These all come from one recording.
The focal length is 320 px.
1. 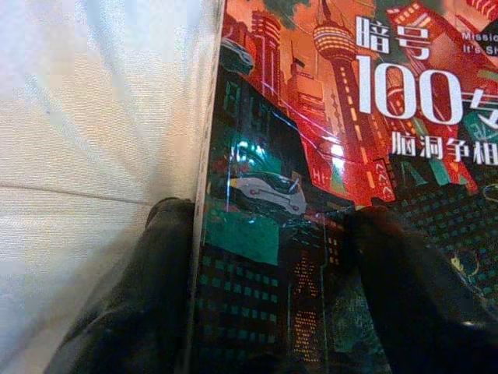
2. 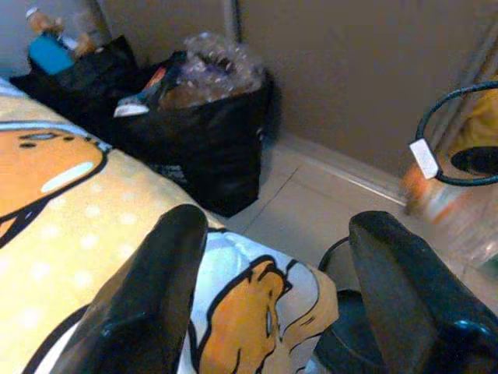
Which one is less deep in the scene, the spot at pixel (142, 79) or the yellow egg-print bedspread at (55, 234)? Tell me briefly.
The yellow egg-print bedspread at (55, 234).
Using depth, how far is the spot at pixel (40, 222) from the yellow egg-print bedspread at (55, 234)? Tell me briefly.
Around 0.7 inches, point to point.
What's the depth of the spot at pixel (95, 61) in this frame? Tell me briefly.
Its depth is about 36.1 inches.
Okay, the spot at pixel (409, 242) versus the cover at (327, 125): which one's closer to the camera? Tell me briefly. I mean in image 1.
The spot at pixel (409, 242), it seems.
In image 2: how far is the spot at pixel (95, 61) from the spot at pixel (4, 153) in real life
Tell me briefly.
My estimate is 29.7 inches.
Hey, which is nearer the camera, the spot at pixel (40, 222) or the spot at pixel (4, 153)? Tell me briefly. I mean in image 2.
I'd say the spot at pixel (40, 222).
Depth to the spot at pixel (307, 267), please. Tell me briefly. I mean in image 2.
14.4 inches, roughly.
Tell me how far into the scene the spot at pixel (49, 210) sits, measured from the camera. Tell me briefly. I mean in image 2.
Maybe 9.3 inches.
